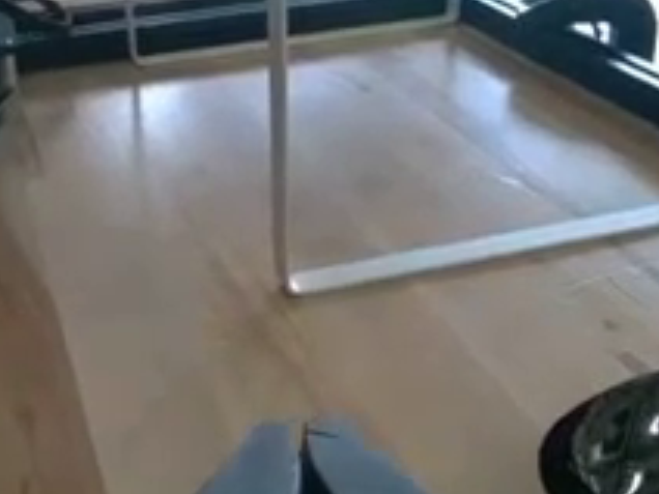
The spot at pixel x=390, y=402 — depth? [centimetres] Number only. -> 33.4
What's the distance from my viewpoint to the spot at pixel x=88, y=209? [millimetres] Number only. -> 460
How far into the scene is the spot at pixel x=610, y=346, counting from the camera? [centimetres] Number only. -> 36.4
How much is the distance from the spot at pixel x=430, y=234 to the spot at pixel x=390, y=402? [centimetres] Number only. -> 12.0
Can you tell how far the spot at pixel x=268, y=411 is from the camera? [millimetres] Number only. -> 327
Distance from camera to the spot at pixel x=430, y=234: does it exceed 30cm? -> Yes
